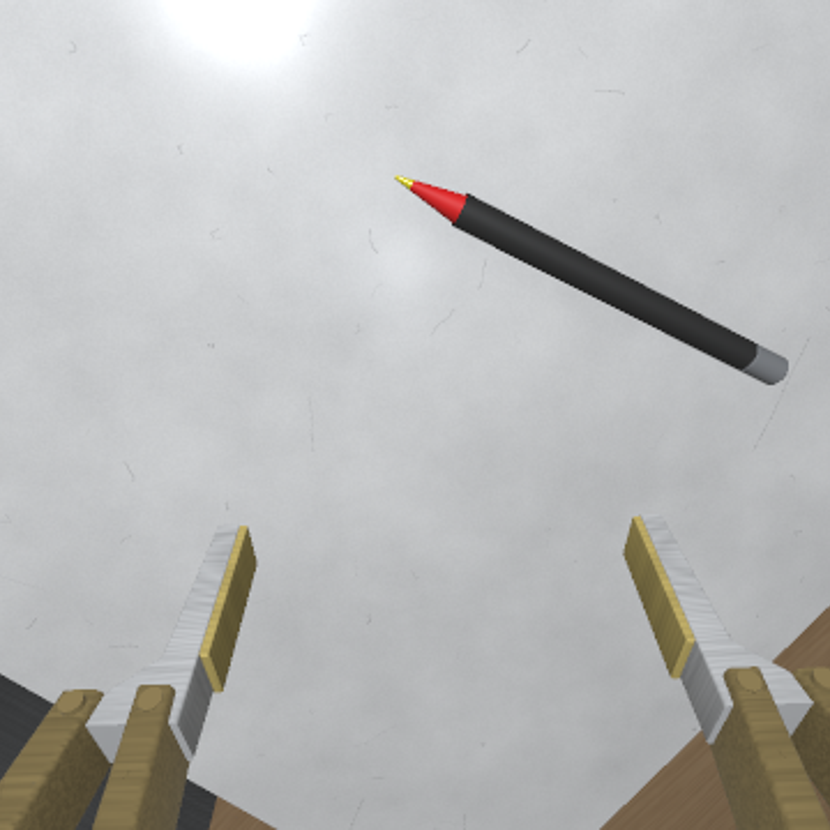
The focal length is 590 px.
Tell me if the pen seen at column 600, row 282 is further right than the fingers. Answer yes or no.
Yes.
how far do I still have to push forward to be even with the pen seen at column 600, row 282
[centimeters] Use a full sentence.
Looking down the gripper's axis, the fingertips are behind the pen seen at column 600, row 282 by 5.2 centimeters.
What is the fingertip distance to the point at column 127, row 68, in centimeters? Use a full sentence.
Right now, the point at column 127, row 68 is 14.8 centimeters from the gripper tips.
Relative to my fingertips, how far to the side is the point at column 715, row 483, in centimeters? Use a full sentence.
The arm's lateral step to align the jaws with the point at column 715, row 483 is 9.8 centimeters right.
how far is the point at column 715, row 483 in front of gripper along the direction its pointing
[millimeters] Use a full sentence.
Along where the gripper points, the separation between its tips and the point at column 715, row 483 is 41 millimeters.
